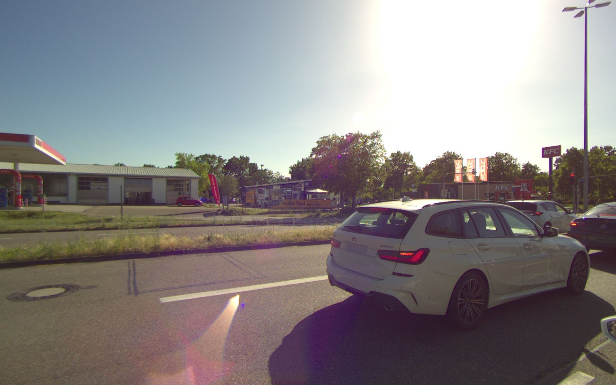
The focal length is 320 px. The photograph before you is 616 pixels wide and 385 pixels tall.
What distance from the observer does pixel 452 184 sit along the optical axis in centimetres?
7589

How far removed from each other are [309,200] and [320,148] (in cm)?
709

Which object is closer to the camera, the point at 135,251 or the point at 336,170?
the point at 135,251

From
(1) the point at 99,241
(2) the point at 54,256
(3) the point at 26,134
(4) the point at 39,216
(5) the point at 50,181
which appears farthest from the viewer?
(5) the point at 50,181

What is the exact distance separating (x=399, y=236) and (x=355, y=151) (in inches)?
1169

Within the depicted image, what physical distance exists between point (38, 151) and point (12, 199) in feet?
26.8

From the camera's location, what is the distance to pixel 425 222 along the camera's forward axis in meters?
3.58

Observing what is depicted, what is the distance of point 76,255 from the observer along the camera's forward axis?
273 inches

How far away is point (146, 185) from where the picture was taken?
51.4 m

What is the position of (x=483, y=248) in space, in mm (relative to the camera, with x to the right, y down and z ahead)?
(2101, 622, 3824)

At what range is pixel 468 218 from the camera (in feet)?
13.2

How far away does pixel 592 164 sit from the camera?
65036 millimetres

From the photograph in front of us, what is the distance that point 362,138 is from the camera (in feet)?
115

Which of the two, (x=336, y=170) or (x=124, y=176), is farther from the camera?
(x=124, y=176)

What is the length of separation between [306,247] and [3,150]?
37.2 metres

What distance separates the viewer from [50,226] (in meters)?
16.6

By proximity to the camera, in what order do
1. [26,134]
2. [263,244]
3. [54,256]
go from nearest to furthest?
[54,256] < [263,244] < [26,134]

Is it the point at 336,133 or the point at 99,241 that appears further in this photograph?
the point at 336,133

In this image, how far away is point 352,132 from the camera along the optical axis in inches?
1286

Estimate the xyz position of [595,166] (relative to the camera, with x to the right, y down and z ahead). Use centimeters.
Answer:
(5819, -564, 6439)

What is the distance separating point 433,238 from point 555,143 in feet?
314

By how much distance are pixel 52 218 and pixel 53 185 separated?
32.3 m

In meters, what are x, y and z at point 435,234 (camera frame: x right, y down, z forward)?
(1.40, 0.42, 3.55)
